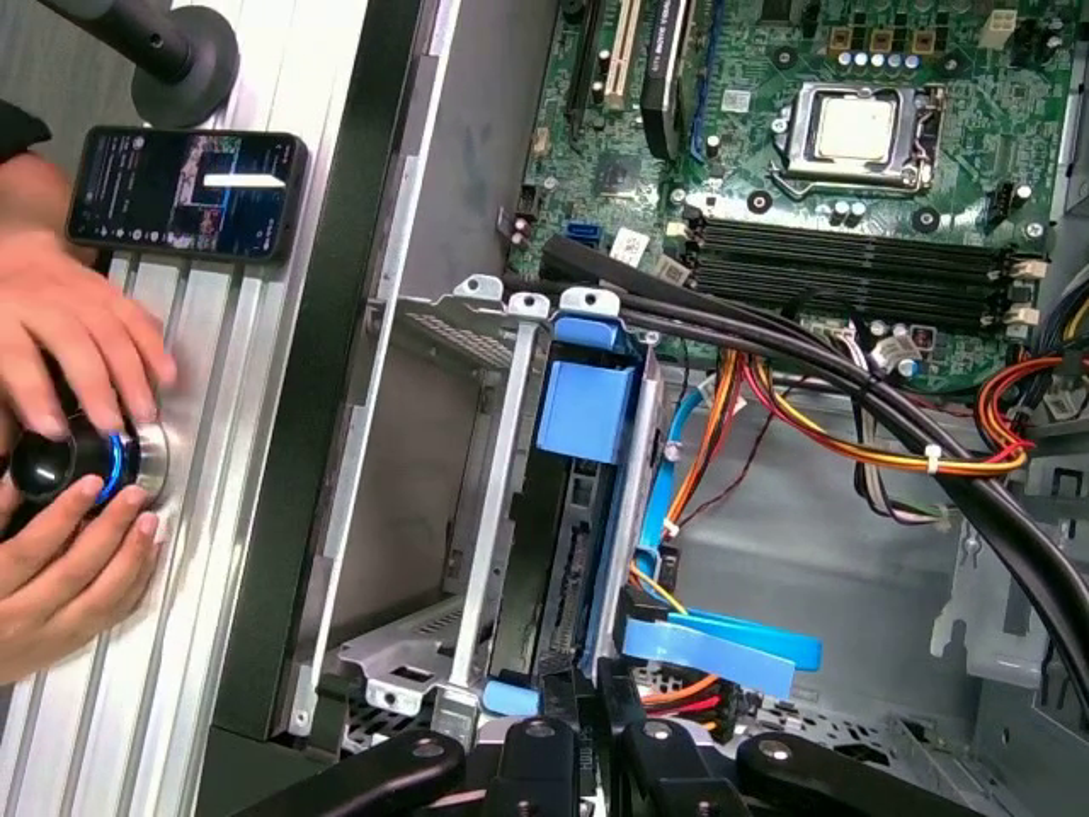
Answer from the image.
distance the disk at <586, 411> to the phone at <188, 191>	34.7 centimeters
deeper object, the disk at <586, 411> vs the phone at <188, 191>	The phone
the phone at <188, 191> physical width	7.8 centimeters
